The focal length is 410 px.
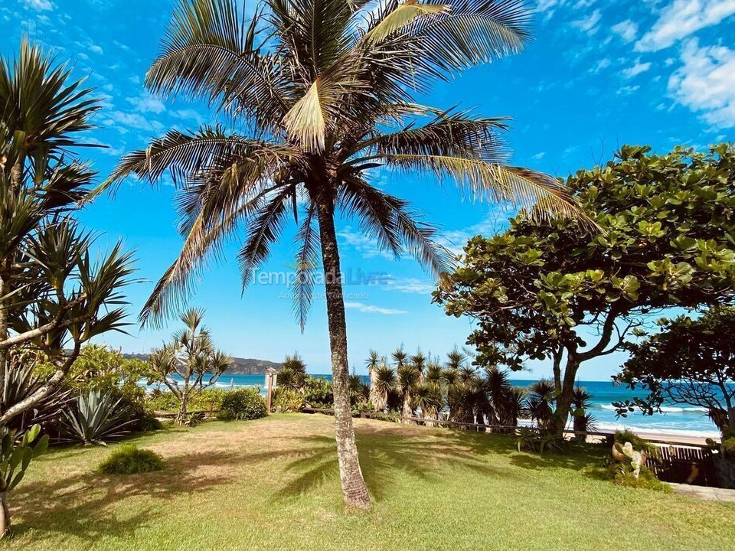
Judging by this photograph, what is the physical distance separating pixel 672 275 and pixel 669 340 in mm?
4648

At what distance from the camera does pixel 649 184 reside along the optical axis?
8862mm

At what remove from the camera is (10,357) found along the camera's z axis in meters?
6.45

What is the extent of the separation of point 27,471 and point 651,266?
36.7 feet

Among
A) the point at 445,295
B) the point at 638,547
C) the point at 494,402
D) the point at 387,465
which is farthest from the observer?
the point at 494,402

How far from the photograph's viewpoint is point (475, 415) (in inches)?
610

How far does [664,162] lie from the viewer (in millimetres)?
8871

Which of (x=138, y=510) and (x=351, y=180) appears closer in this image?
(x=138, y=510)

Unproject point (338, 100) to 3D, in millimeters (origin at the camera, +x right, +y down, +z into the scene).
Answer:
(-392, -2245, 5259)

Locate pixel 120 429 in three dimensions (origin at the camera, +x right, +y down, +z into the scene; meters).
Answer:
(-6.82, 4.25, 10.62)

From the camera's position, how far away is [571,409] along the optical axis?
10703 millimetres

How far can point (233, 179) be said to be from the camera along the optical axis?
529 cm

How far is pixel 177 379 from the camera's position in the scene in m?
15.8

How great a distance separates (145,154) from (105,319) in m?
2.49

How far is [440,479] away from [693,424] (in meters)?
41.7

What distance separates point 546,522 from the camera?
585 cm

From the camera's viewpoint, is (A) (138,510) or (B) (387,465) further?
(B) (387,465)

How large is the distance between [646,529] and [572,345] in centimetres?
517

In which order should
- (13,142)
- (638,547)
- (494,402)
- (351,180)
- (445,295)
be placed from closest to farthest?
(13,142) → (638,547) → (351,180) → (445,295) → (494,402)

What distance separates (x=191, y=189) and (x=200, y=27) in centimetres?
262

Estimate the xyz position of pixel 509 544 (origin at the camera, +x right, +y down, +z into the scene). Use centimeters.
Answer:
(162, 313, 500)

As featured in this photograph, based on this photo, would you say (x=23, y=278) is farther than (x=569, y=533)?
No

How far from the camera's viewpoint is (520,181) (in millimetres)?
5762
